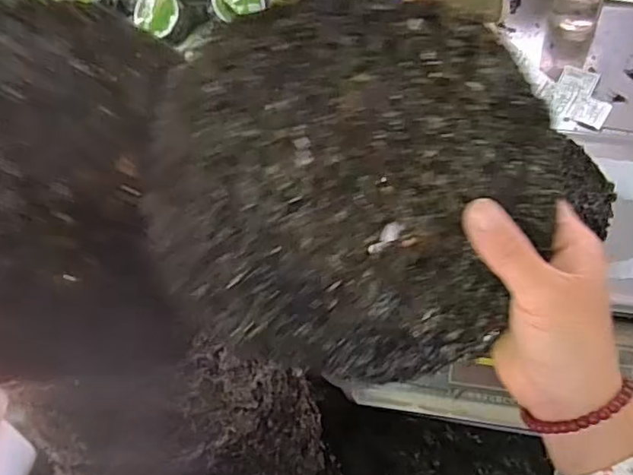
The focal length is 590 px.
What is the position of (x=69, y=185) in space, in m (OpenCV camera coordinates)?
(-0.123, -0.025, 0.319)

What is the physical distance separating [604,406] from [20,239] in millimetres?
295

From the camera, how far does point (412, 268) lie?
0.953ft

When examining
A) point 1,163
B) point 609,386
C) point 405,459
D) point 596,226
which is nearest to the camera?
point 609,386

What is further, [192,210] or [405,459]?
[405,459]

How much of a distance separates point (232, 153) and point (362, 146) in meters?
0.061

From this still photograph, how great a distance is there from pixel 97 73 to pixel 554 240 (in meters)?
0.243

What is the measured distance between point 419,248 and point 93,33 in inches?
7.54

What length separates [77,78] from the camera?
12.33 inches

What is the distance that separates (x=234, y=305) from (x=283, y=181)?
0.065m

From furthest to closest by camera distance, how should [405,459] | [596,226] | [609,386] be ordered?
[405,459]
[596,226]
[609,386]

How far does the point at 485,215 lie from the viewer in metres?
0.280

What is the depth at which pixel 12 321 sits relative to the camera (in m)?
0.314

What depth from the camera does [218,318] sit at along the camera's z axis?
0.290 m

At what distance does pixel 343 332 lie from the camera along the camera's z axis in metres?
0.297

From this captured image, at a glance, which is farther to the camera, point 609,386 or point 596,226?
point 596,226

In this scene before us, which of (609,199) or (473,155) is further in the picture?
(609,199)

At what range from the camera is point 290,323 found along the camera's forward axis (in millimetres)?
297

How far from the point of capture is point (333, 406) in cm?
77.4

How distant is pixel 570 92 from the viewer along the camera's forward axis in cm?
113.4

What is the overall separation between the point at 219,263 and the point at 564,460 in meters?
0.200

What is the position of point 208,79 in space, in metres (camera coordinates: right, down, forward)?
(-0.046, -0.069, 0.275)

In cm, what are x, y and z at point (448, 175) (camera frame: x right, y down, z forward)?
(6.6, -3.0, 28.7)
